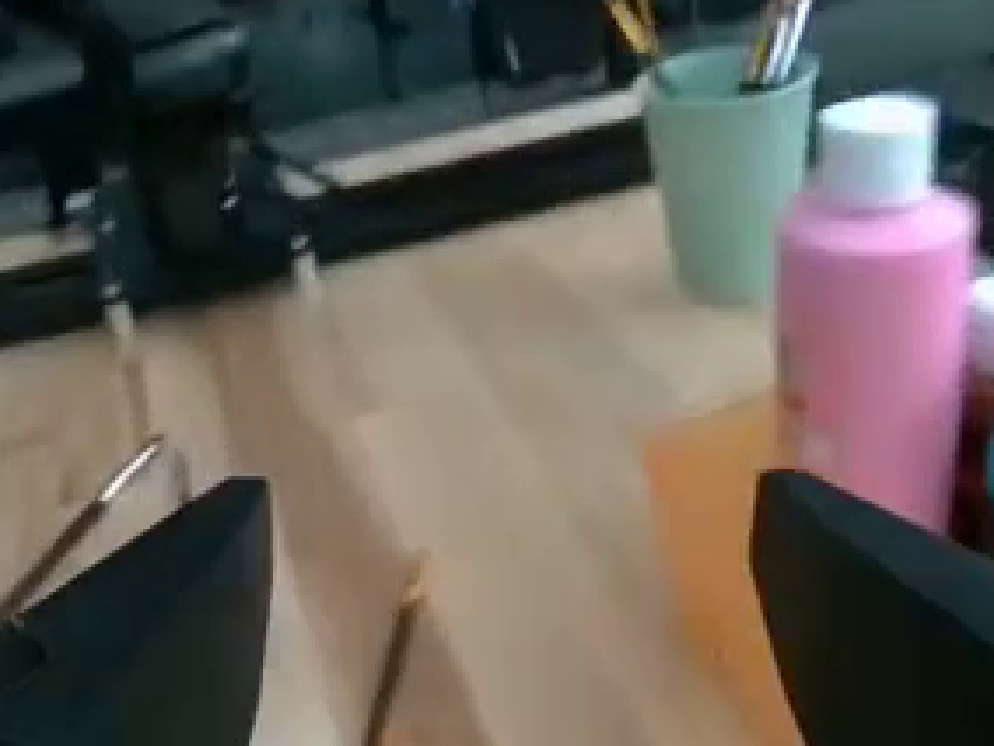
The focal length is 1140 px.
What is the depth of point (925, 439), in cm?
30.8
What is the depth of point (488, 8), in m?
3.594
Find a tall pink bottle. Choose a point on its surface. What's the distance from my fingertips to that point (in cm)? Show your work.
Where the fingertips would meet: at (535, 513), depth ≈ 10.9 cm
Tall pink bottle: at (880, 232), depth ≈ 28.3 cm
Ahead = object depth - fingertip depth = 28.3 - 10.9 = 17.4 cm
Right of the fingertips ≈ 10.4 cm
Down from the fingertips ≈ -4.0 cm
Total distance = √(ahead² + right² + down²) = √(17.4² + 10.4² + (-4.0)²) = 20.7 cm
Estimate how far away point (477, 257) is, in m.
0.648
